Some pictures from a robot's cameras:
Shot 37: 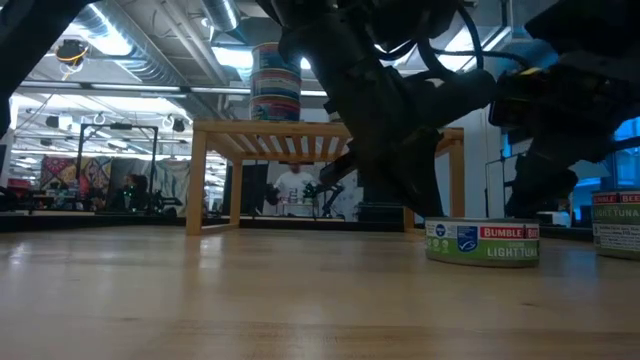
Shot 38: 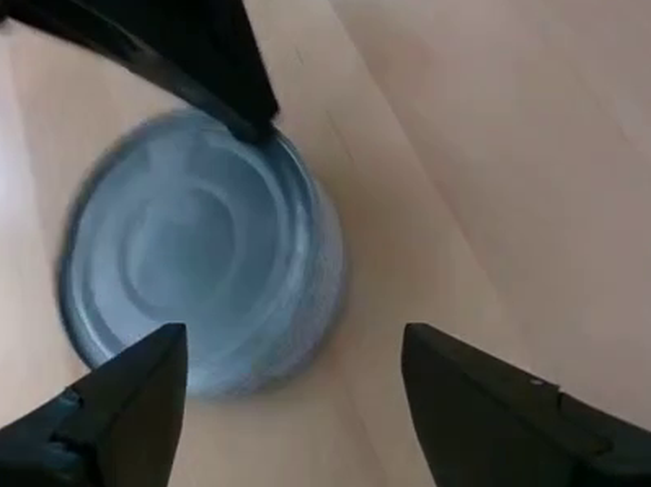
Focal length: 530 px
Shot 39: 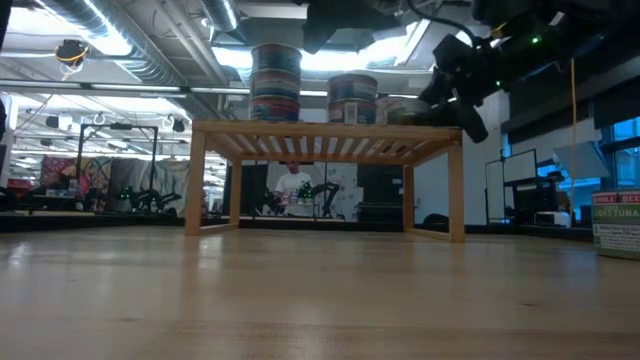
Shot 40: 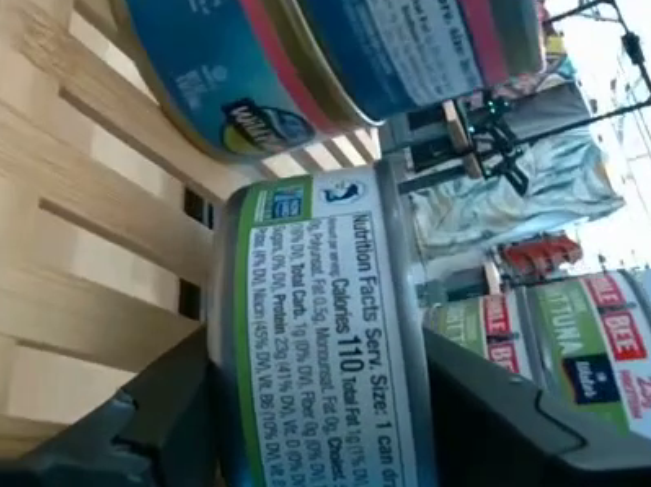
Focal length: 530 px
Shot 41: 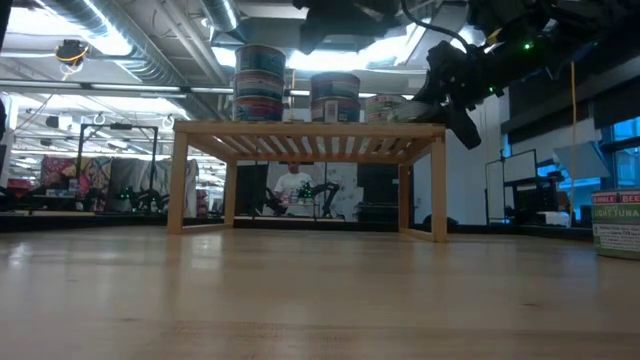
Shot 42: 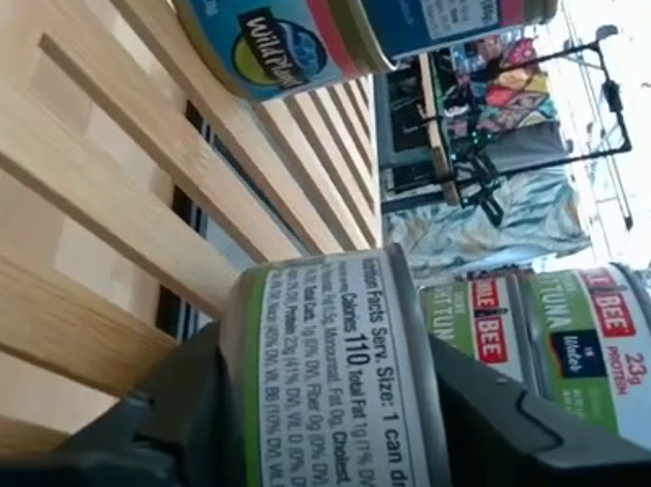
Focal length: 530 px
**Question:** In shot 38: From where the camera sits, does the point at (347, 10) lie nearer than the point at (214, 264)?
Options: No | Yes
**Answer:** No

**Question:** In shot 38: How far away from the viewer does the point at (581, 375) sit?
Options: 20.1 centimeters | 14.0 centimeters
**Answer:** 14.0 centimeters

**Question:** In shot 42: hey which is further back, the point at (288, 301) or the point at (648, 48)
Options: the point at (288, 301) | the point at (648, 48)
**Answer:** the point at (648, 48)

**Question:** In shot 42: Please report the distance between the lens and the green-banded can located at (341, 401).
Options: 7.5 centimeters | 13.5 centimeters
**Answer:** 7.5 centimeters

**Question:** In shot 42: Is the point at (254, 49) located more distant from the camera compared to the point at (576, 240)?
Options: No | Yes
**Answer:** No

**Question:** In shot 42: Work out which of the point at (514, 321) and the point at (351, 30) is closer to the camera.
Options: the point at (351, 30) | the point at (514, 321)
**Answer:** the point at (351, 30)

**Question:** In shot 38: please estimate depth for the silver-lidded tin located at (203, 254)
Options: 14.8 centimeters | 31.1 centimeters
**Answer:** 14.8 centimeters

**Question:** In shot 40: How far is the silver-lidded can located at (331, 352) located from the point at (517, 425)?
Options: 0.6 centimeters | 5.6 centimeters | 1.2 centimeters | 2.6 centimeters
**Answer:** 2.6 centimeters

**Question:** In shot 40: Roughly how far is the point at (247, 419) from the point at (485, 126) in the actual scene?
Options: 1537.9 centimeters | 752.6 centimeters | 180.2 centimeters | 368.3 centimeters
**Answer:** 368.3 centimeters

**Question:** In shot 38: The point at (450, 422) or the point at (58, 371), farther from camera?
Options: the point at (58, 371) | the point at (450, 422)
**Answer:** the point at (58, 371)

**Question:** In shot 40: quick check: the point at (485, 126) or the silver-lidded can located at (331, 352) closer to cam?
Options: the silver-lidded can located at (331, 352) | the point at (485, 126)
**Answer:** the silver-lidded can located at (331, 352)

